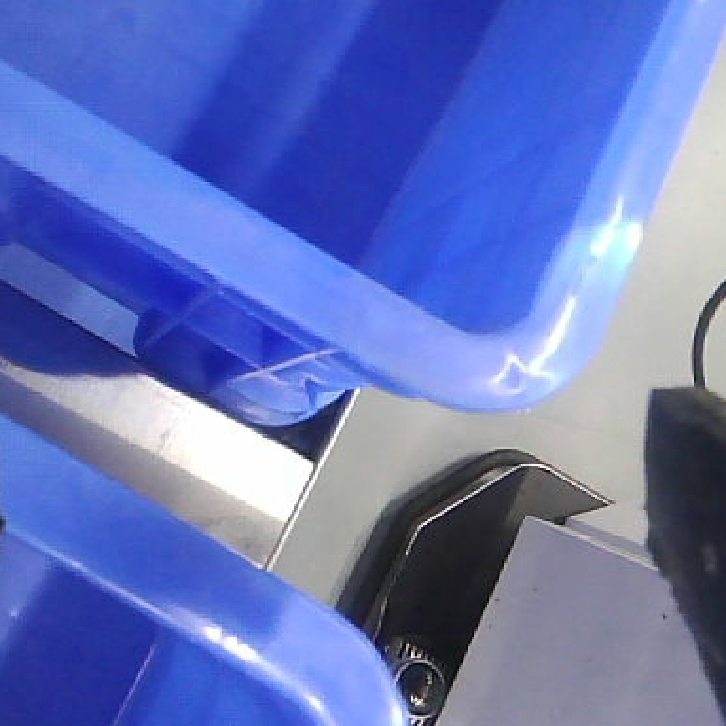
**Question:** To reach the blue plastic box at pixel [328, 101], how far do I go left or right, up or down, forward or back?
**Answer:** 0.3 inches right / 0.0 inches up / 9.5 inches forward

